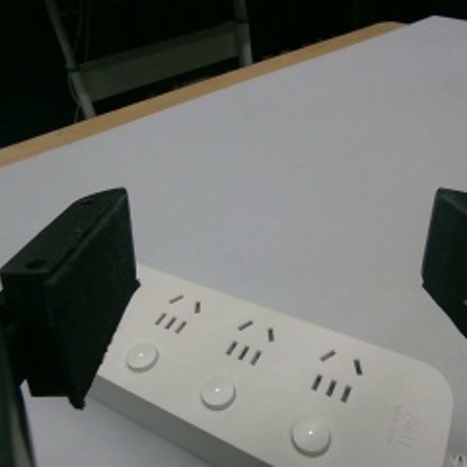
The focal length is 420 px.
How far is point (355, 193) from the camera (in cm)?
33.9
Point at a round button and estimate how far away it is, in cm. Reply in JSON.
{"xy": [310, 431], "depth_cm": 16.4}
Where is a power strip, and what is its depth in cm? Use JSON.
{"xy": [267, 392], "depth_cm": 18.0}
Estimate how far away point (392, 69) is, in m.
0.553
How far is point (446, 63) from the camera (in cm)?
55.2
